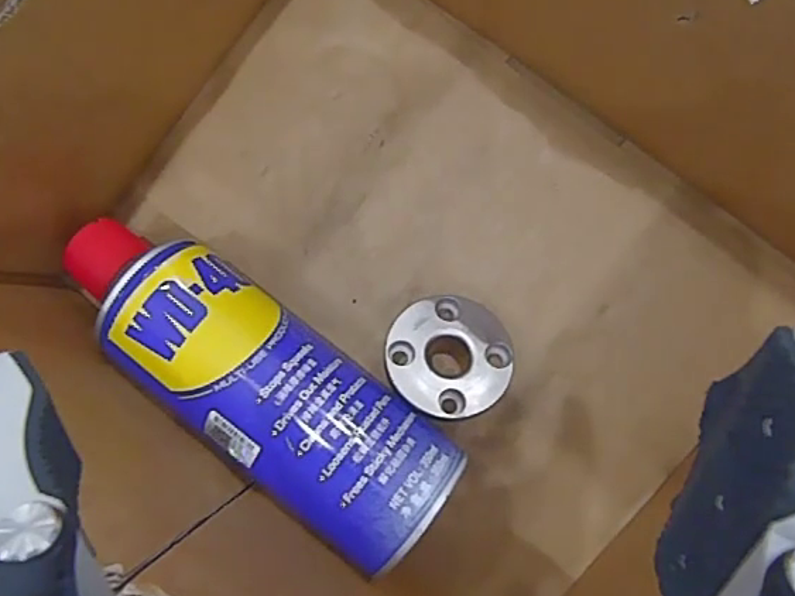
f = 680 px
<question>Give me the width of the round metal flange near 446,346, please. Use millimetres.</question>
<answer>around 54 millimetres</answer>
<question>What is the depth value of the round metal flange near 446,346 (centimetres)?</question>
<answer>around 29.8 centimetres</answer>
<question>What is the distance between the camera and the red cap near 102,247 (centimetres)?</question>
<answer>around 28.7 centimetres</answer>
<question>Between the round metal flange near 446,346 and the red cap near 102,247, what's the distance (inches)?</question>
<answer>around 6.1 inches</answer>
